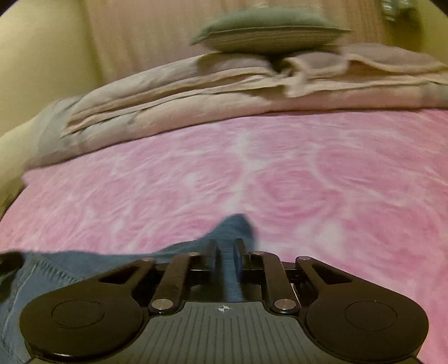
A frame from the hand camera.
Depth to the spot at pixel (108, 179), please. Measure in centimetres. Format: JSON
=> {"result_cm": 38.1}
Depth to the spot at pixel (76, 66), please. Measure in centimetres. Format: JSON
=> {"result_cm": 117.6}
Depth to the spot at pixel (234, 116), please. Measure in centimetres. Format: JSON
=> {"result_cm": 47.5}
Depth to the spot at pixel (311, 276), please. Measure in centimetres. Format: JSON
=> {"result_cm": 7.3}
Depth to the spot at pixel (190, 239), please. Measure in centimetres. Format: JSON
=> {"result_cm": 21.6}
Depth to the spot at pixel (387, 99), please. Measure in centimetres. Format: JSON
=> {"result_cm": 38.4}
